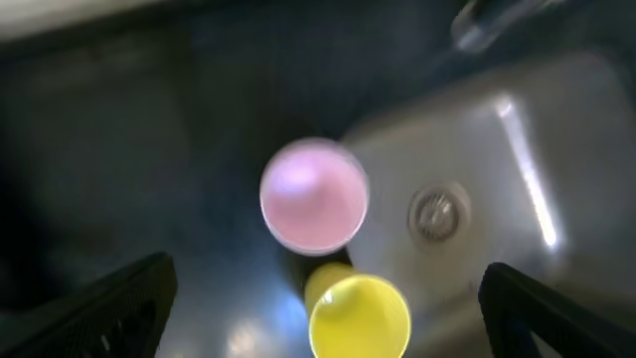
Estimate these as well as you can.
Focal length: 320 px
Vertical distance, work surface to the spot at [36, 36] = 4.1 centimeters
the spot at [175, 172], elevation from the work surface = 0.0 centimeters
